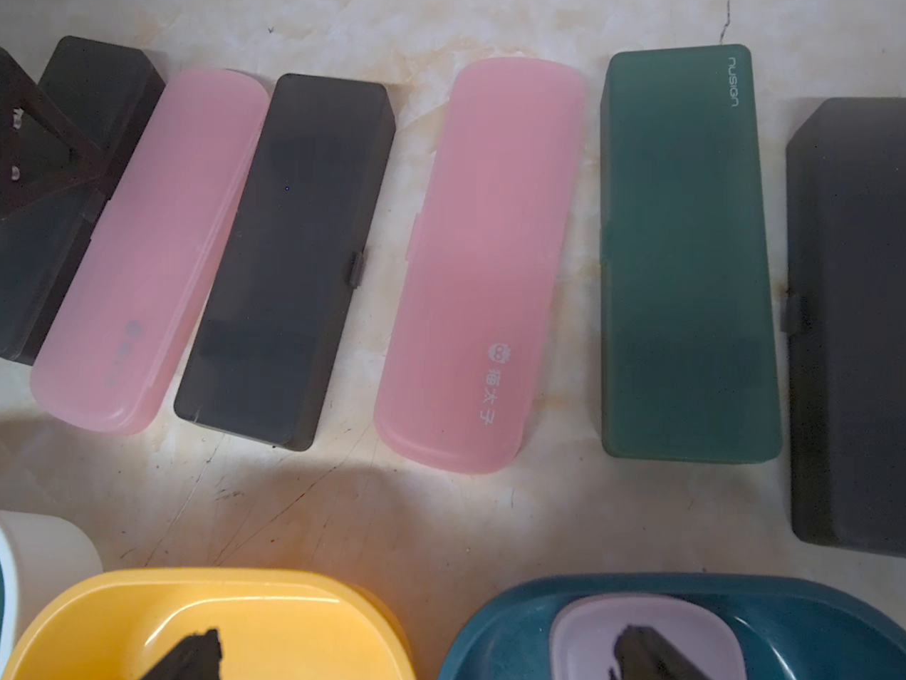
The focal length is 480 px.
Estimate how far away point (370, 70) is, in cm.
32.2
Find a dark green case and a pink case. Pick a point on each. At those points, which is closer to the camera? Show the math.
Dark green case: at (690, 371), depth ≈ 22.1 cm
Pink case: at (462, 362), depth ≈ 24.4 cm
Depths: 22.1 < 24.4
Closer to the camera: dark green case
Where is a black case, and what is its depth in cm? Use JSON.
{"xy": [899, 374], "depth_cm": 20.6}
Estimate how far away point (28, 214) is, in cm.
30.4
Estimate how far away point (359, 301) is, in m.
0.279
